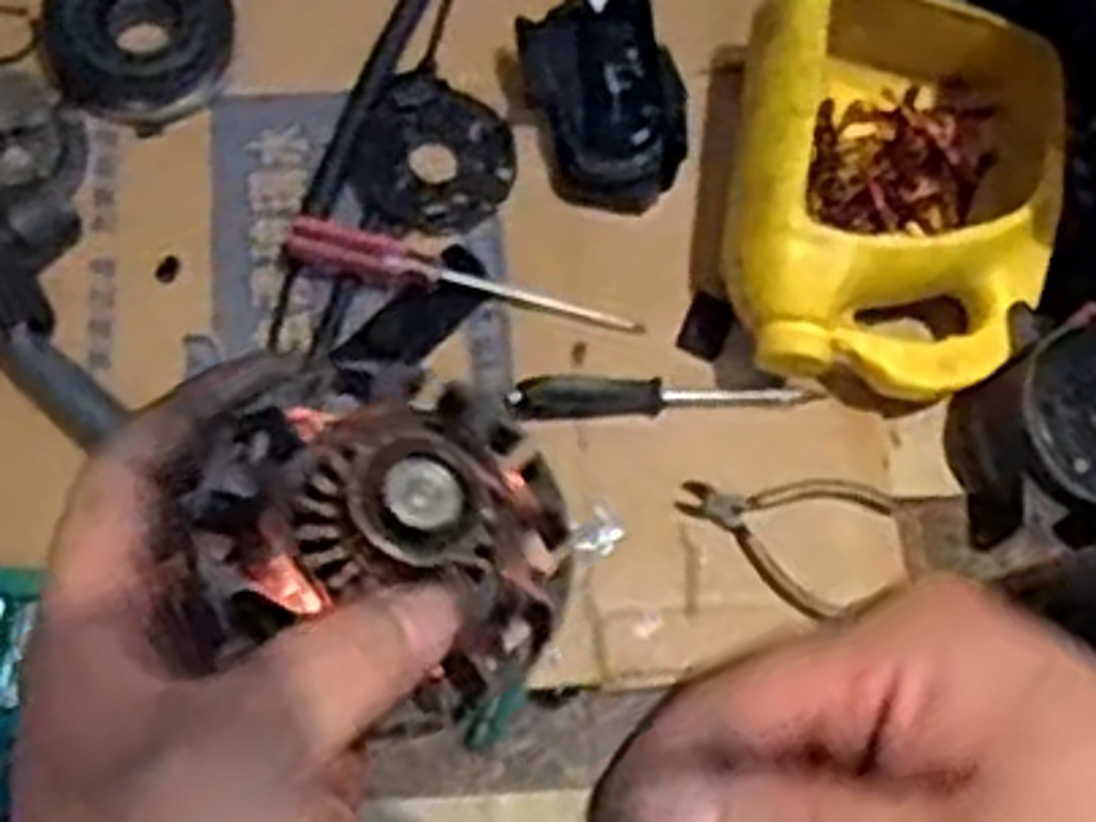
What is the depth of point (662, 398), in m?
0.868
